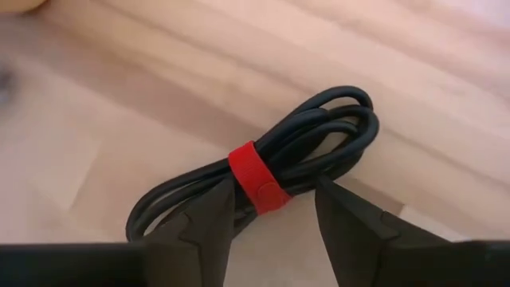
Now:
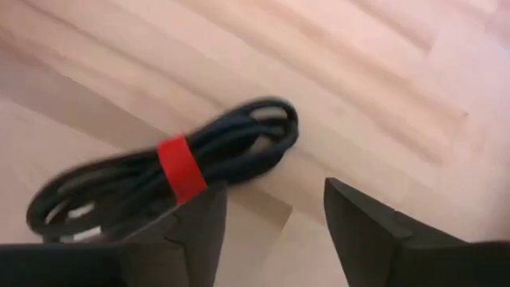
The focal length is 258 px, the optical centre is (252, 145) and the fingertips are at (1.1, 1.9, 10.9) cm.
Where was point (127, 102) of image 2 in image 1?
[216, 98]
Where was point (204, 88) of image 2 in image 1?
[294, 76]
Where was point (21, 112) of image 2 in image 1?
[115, 111]
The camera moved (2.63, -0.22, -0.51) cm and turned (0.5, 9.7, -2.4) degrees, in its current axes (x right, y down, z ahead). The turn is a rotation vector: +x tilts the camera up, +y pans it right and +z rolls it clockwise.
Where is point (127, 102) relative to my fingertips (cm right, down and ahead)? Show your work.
In image 1: (216, 98)
Lens distortion: small
Corrected for the turn = (216, 98) rotated by (-0.5, -9.7, 2.4) degrees = (172, 96)
Disparity in x = 172 − 127 = 45 px
Pixels from centre = 172 − 252 = -80 px
Depth = (focal length × move right − pixels from centre × move ahead) ÷ disparity = (258 × 2.63 − (-80) × (-0.51)) ÷ 45 = (678.54 − 40.8) ÷ 45 = 637.74 ÷ 45 = 14.2 cm
Right of the camera = (x − centre x) × depth ÷ focal length = (127 − 252) × 14.2 ÷ 258 = -6.9 cm
Down from the camera = (y − centre y) × depth ÷ focal length = (102 − 145) × 14.2 ÷ 258 = -2.4 cm
From the fingertips = (right, down, depth) − fingertips = (-6.9, -2.4, 14.2) − (1.1, 1.9, 10.9) = (-8.0, -4.3, 3.3) cm
Is that point where the fingertips would close? no
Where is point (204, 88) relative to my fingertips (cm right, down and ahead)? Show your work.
In image 1: (294, 76)
Lens distortion: small
Corrected for the turn = (294, 76) rotated by (-0.5, -9.7, 2.4) degrees = (253, 80)
Disparity in x = 253 − 204 = 49 px
Pixels from centre = 253 − 252 = 1 px
Depth = (focal length × move right − pixels from centre × move ahead) ÷ disparity = (258 × 2.63 − 1 × (-0.51)) ÷ 49 = (678.54 − (-0.51)) ÷ 49 = 679.05 ÷ 49 = 13.9 cm
Right of the camera = (x − centre x) × depth ÷ focal length = (204 − 252) × 13.9 ÷ 258 = -2.6 cm
Down from the camera = (y − centre y) × depth ÷ focal length = (88 − 145) × 13.9 ÷ 258 = -3.1 cm
From the fingertips = (right, down, depth) − fingertips = (-2.6, -3.1, 13.9) − (1.1, 1.9, 10.9) = (-3.7, -5.0, 3.0) cm
Is that point where the fingertips would close? no
